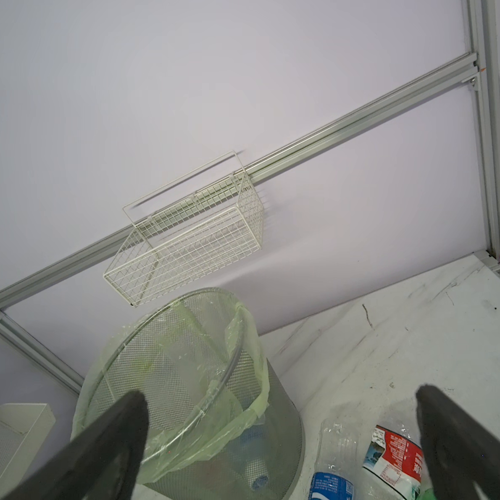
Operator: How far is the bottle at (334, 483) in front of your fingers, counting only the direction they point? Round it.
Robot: about 15 centimeters
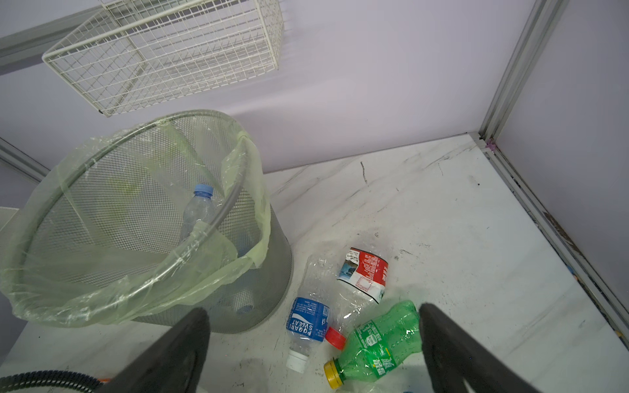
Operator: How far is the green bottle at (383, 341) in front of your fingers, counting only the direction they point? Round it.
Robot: about 12 centimeters
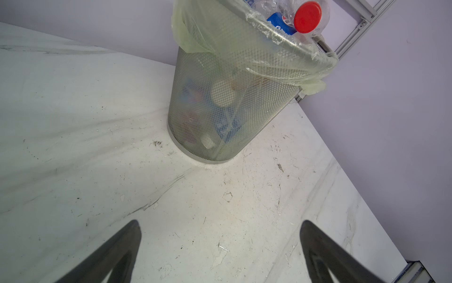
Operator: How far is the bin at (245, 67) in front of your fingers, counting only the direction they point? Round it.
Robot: about 15 centimeters
